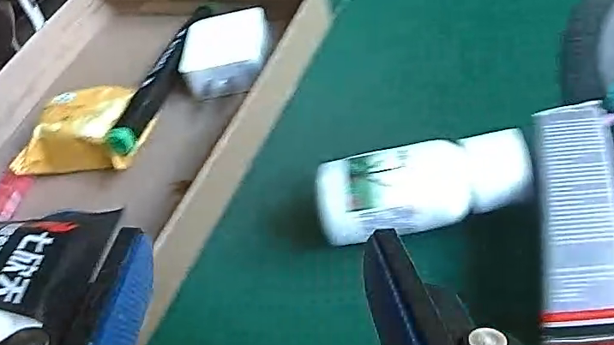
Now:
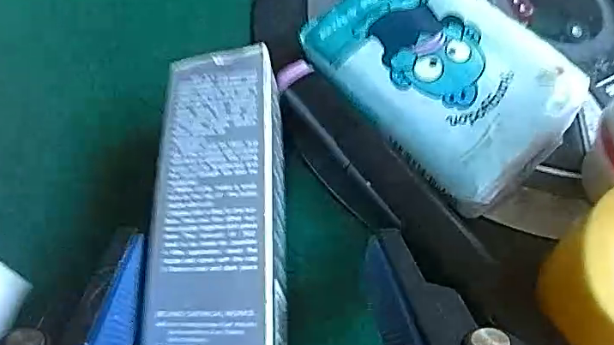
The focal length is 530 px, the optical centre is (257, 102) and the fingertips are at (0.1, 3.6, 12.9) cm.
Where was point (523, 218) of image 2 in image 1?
out of view
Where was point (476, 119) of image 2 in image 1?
out of view
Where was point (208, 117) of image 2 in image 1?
[568, 148]
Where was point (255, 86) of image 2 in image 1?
[596, 127]
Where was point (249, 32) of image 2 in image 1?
[562, 90]
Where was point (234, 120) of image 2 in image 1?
[586, 149]
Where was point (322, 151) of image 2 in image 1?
out of view
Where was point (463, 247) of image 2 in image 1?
out of view
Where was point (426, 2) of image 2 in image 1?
out of view
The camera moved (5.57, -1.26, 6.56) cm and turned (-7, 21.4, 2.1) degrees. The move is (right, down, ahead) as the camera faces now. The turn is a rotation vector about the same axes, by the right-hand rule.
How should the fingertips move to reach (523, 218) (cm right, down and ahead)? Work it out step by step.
Match in image 1: out of view, so can't triangulate
Depth by eye: about 12.8 cm
Right of the camera: about 7.2 cm
Down from the camera: about 3.1 cm
From the fingertips = (right, down, depth) - fingertips = (7.2, 3.1, 12.8) - (0.1, 3.6, 12.9) = (7.1, -0.5, -0.1) cm
Between the fingers? no
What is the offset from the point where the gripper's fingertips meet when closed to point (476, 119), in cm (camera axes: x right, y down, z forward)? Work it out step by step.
Match in image 1: out of view, so can't triangulate
Depth by eye: about 12.8 cm
Right of the camera: about 5.6 cm
Down from the camera: about 0.4 cm
From the fingertips = (right, down, depth) - fingertips = (5.6, 0.4, 12.8) - (0.1, 3.6, 12.9) = (5.5, -3.2, -0.1) cm
Between the fingers? no
